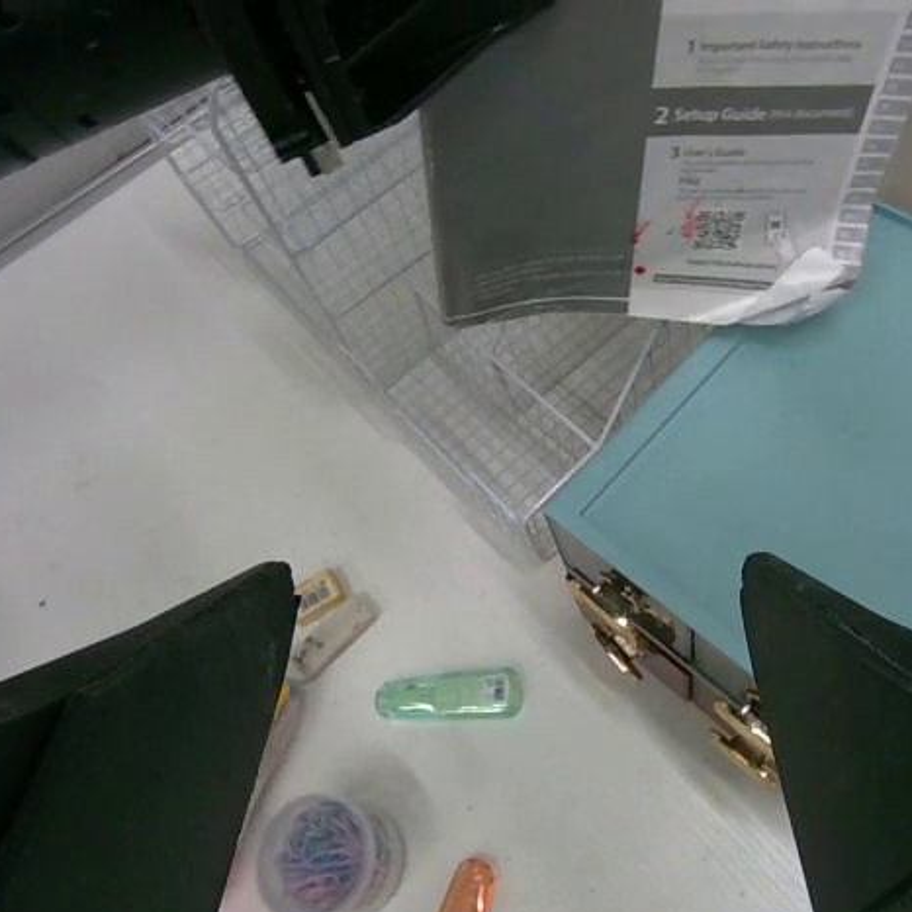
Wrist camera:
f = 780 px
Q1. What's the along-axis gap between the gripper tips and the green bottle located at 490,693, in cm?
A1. Approx. 10 centimeters

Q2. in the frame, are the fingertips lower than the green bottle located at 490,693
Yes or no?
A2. No

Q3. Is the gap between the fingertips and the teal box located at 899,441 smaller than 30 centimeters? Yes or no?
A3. Yes

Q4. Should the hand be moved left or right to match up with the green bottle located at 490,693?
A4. Left

